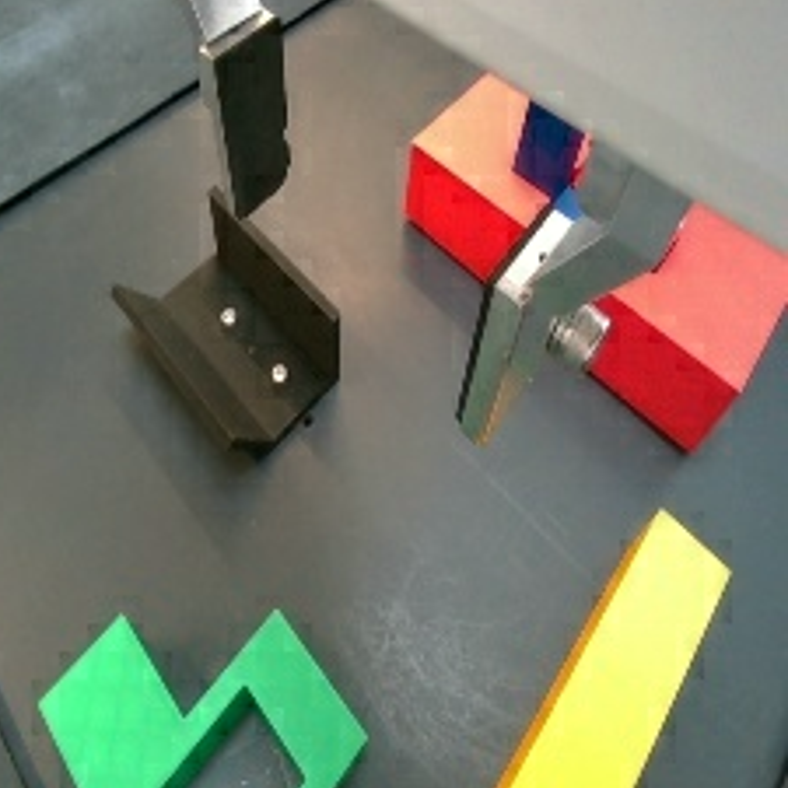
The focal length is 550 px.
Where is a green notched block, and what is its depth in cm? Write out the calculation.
Pixel: (131, 751)
Opposite edges: (54, 735), (359, 728)
Span in pixels = √((359 − 54)² + (735 − 728)²) = 305 px
Physical span ≈ 13.4 cm
Distance from the camera = focal length × physical span ÷ span in pixels = 550 × 13.4 ÷ 305 = 24.2 cm
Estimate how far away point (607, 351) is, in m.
0.34
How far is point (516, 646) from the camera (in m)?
0.29
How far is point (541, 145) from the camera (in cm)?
34.5
